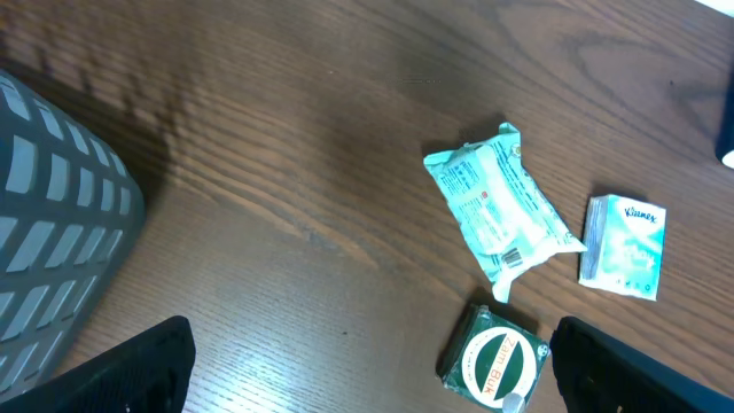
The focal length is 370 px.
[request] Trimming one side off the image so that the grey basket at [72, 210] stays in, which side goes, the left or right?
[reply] Right.
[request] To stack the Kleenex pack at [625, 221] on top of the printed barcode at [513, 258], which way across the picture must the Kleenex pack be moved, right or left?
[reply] Left.
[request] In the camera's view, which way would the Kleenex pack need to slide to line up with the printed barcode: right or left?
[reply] Left.
